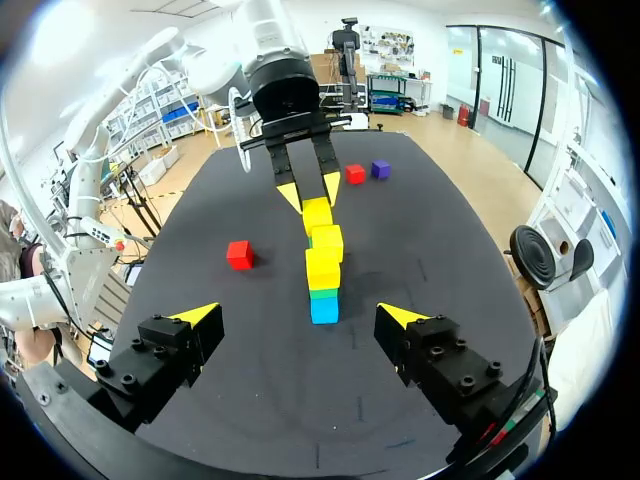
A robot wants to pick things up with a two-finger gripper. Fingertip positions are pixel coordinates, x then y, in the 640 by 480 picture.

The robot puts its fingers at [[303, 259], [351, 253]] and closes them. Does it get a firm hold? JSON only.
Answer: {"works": true}

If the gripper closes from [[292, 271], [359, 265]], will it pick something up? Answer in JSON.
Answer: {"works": true}

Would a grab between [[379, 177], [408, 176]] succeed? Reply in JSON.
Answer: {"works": false, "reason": "slips"}

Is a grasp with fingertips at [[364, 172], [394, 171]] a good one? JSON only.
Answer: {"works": true}

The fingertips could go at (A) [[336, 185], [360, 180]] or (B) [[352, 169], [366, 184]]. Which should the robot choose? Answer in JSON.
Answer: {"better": "B", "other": "finger_hits_object"}

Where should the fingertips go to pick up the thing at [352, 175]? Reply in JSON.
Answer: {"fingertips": [[343, 179], [366, 175]]}

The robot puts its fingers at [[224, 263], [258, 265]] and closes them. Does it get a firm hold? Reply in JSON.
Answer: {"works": true}

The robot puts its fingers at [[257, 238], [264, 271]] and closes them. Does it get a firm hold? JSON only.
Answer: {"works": false, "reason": "slips"}

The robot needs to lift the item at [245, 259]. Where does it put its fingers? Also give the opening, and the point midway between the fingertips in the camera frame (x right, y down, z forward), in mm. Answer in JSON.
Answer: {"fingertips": [[219, 268], [264, 246]], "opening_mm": 79, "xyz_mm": [-99, 37, 311]}

